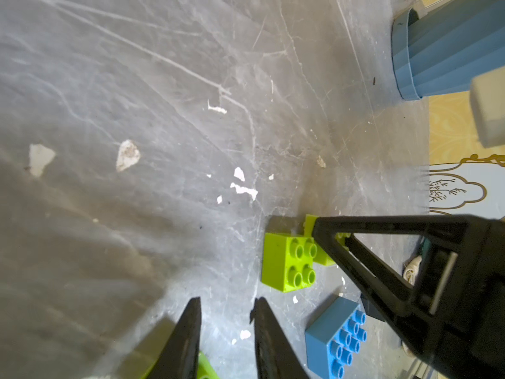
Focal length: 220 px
Projected onto the approach axis, the distance from the fingertips to the lime green brick at pixel (x=288, y=274) comes to 0.04 metres.
Looking through the wrist camera, the vertical separation between the gripper's forward line and the blue brick at pixel (x=335, y=336) is 0.09 metres down.
The side-to-side move that centers the gripper on the lime green brick at pixel (x=288, y=274) is 0.04 metres to the right.
The approach-axis offset between the TCP and the blue brick at pixel (x=335, y=336) is 0.04 metres.
Measured left/right from the fingertips, the blue brick at pixel (x=335, y=336) sits 0.09 metres to the right.
